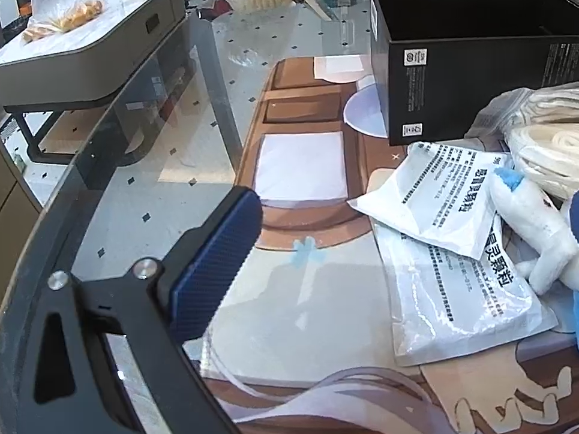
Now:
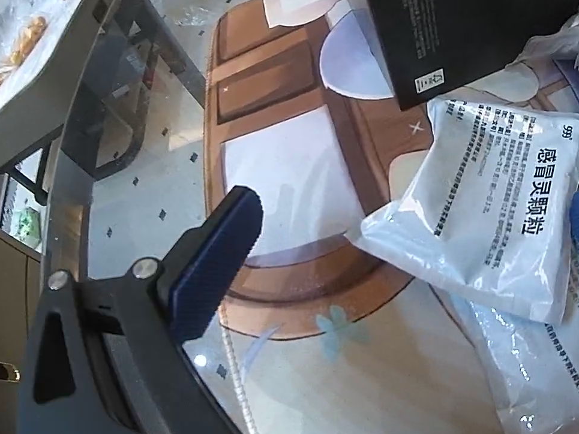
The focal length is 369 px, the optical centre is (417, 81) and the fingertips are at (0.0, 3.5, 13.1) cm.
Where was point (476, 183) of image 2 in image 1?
[432, 183]
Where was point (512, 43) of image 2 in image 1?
[472, 120]
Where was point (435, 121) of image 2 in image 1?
[409, 149]
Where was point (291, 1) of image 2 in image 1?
[334, 66]
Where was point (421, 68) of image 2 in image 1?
[408, 118]
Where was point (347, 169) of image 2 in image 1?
[344, 169]
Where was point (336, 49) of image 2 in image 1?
[357, 103]
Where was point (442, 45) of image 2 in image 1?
[424, 106]
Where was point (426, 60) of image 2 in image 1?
[413, 114]
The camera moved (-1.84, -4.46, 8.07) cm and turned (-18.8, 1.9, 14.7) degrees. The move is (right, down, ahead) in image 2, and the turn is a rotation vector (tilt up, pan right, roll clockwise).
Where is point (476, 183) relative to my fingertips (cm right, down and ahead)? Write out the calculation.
Match in image 1: (432, 183)
Lens distortion: small
With the camera's turn undone = (432, 183) rotated by (18.8, -1.9, -14.7) degrees = (429, 55)
Parallax in y = 55 - 183 = -128 px
Pixels from centre = 55 - 81 = -26 px
Depth = (focal length * move down - pixels from centre * move ahead) / parallax = (369 * (-4.46) - (-26) * 8.07) / (-128) = (-1645.74 - (-209.82)) / (-128) = -1435.92 / (-128) = 11.2 cm
Right of the camera: about 1.9 cm
Down from the camera: about 3.2 cm
Offset = (right, down, depth) - fingertips = (1.9, 3.2, 11.2) - (0.0, 3.5, 13.1) = (1.9, -0.3, -1.9) cm
Between the fingers? yes
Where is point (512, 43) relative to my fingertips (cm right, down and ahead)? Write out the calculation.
Match in image 1: (472, 120)
Lens distortion: small
With the camera's turn undone = (472, 120) rotated by (18.8, -1.9, -14.7) degrees = (453, -15)
Parallax in x = 453 - 512 = -59 px
Pixels from centre = 453 - 417 = 36 px
Depth = (focal length * move right - pixels from centre * move ahead) / parallax = (369 * (-1.84) - 36 * 8.07) / (-59) = (-678.96 - 290.52) / (-59) = -969.48 / (-59) = 16.4 cm
Right of the camera = (x - centre x) * depth / focal length = (512 - 417) * 16.4 / 369 = 4.2 cm
Down from the camera = (y - centre y) * depth / focal length = (43 - 81) * 16.4 / 369 = -1.7 cm
Offset = (right, down, depth) - fingertips = (4.2, -1.7, 16.4) - (0.0, 3.5, 13.1) = (4.2, -5.2, 3.3) cm
Between the fingers? no
